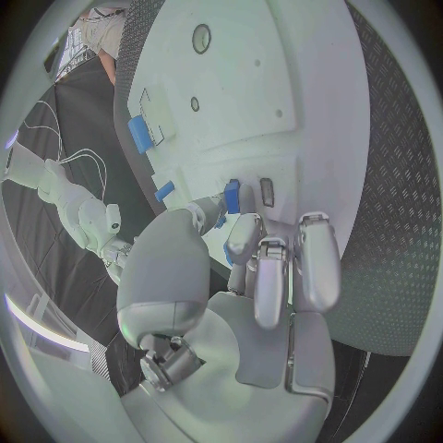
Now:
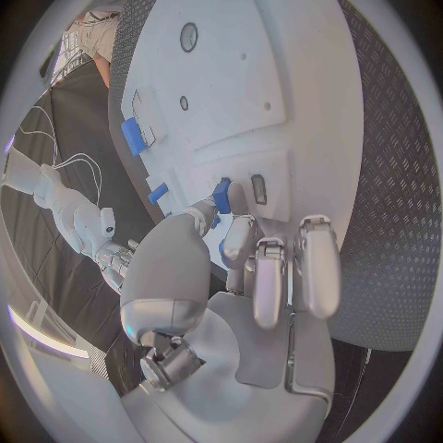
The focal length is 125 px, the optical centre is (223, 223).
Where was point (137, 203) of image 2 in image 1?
[141, 200]
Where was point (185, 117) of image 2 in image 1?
[195, 118]
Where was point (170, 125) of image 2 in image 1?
[179, 125]
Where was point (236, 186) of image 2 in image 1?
[247, 188]
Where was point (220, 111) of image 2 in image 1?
[231, 114]
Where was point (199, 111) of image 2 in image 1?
[210, 113]
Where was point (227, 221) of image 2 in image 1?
[233, 220]
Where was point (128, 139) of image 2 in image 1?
[136, 137]
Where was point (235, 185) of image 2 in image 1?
[246, 186]
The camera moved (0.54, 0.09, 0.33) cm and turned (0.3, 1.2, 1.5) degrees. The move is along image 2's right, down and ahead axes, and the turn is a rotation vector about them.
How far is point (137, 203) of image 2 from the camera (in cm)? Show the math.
Same point in image 1: (141, 200)
Lens distortion: too large to triangulate
Depth: about 91.1 cm
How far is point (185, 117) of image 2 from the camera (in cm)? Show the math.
Same point in image 1: (195, 118)
Lens distortion: too large to triangulate
Depth: about 10.7 cm
